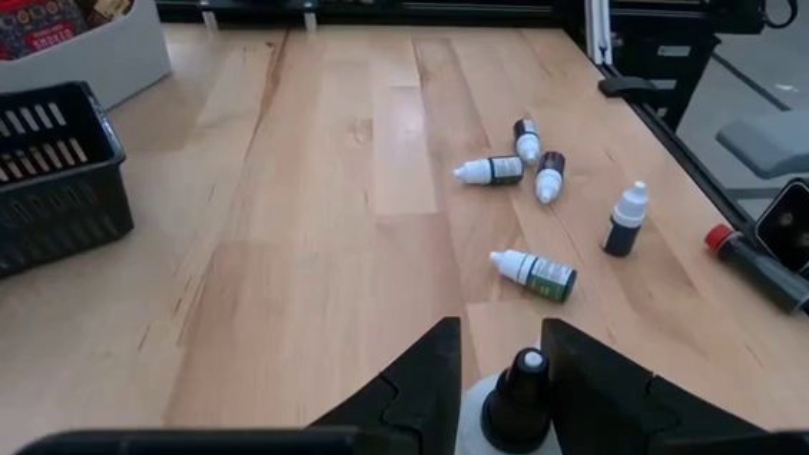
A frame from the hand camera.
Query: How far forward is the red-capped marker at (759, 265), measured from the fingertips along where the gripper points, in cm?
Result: about 15.8 cm
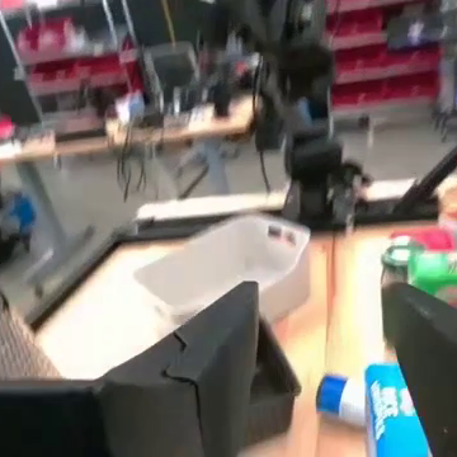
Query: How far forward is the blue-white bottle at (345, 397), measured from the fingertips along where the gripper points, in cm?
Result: about 17.7 cm
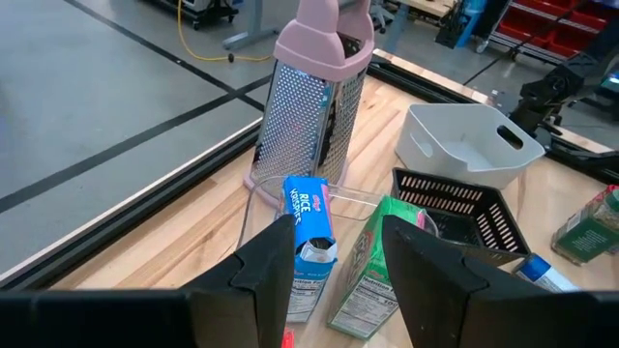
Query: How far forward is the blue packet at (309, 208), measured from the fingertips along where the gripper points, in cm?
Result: about 11.1 cm
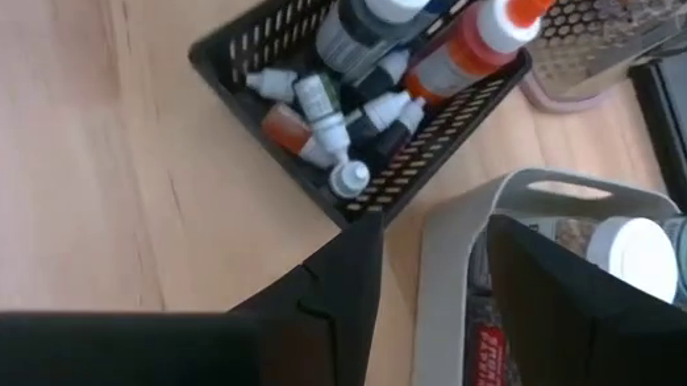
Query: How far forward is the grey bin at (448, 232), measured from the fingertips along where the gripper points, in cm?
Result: about 10.2 cm
